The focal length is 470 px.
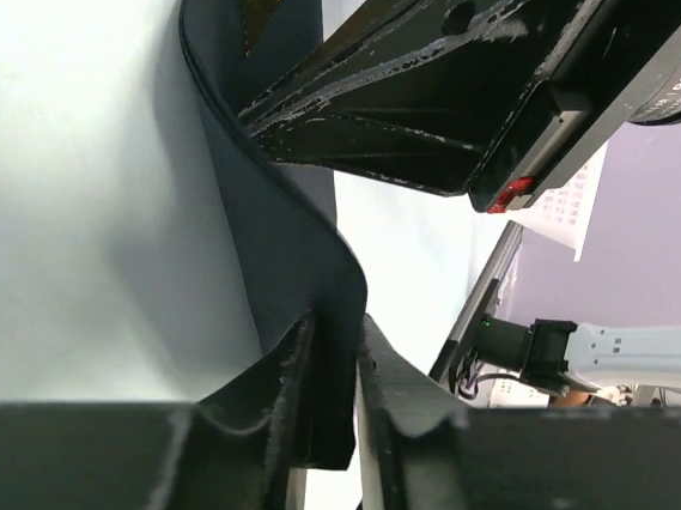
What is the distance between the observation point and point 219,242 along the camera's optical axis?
0.169m

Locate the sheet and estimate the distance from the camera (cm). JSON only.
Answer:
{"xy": [277, 222], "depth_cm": 14.7}

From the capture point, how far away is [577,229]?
52.3cm

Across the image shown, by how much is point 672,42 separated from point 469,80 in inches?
2.02

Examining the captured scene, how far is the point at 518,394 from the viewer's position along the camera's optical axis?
36.30 inches

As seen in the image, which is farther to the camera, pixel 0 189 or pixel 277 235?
pixel 277 235

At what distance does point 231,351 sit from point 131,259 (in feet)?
0.213

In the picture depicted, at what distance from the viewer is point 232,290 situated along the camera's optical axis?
0.180 m

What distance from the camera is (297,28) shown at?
0.534 feet

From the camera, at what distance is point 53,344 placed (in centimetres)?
12.0

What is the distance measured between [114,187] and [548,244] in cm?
86.2

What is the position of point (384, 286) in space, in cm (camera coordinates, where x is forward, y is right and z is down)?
(32.2, 3.0, 2.2)

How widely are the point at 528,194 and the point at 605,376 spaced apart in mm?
419

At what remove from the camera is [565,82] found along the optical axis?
12.7 cm

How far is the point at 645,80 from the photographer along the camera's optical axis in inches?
4.64

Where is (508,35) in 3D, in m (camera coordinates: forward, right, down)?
(0.121, 0.043, -0.057)

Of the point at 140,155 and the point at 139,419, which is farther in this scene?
the point at 140,155

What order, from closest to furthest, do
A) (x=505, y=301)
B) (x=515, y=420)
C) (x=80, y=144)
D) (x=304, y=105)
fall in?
1. (x=515, y=420)
2. (x=80, y=144)
3. (x=304, y=105)
4. (x=505, y=301)
